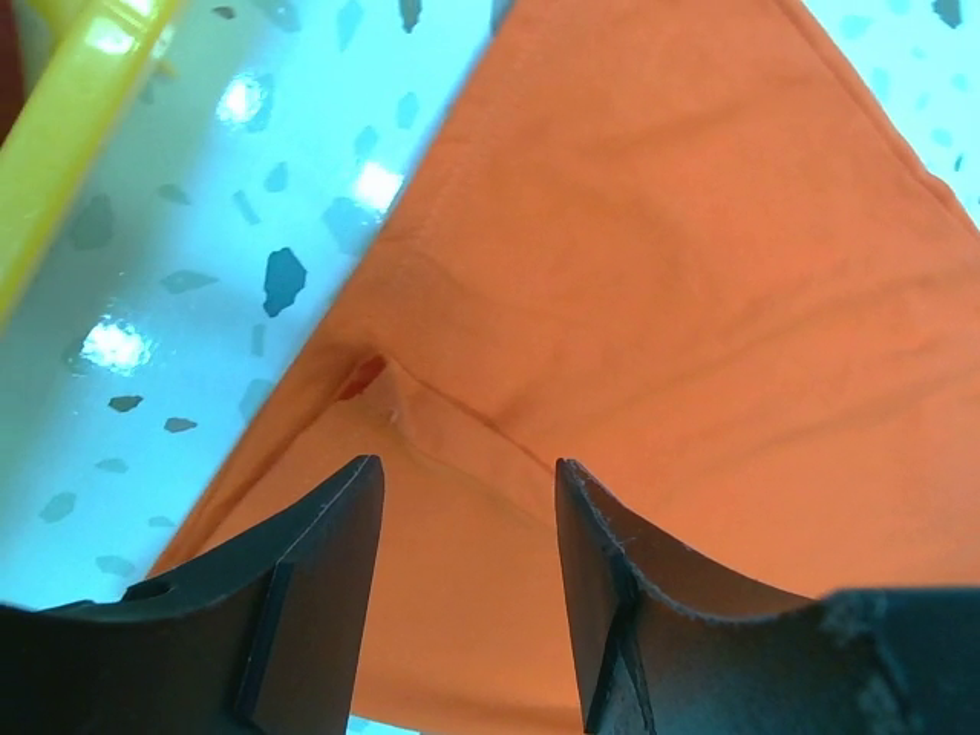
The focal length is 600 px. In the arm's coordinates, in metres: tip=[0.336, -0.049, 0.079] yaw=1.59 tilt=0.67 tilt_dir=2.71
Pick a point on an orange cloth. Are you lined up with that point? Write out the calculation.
Orange cloth: pixel (668, 264)
Where the gripper would land if it went straight down: (418, 406)
Gap right in the picture ≈ 0.102 m
Gap up in the picture ≈ 0.045 m
Picture right, in the arm's axes = (cos(yaw), sin(yaw)) = (cos(1.59), sin(1.59)) = (-0.019, 1.000)
Picture up, in the arm's axes = (-sin(yaw), cos(yaw)) = (-1.000, -0.019)
Move = gap right × picture right + gap up × picture up = 0.102 × (-0.019, 1.000) + 0.045 × (-1.000, -0.019) = (-0.047, 0.101) m
Goal = tip + move = (0.336, -0.049) + (-0.047, 0.101) = (0.289, 0.052) m
Length of the move = √((-0.047)² + 0.101²) = 0.111 m
Lined up (within 0.02 m)? 0.111 ≥ 0.02, so no
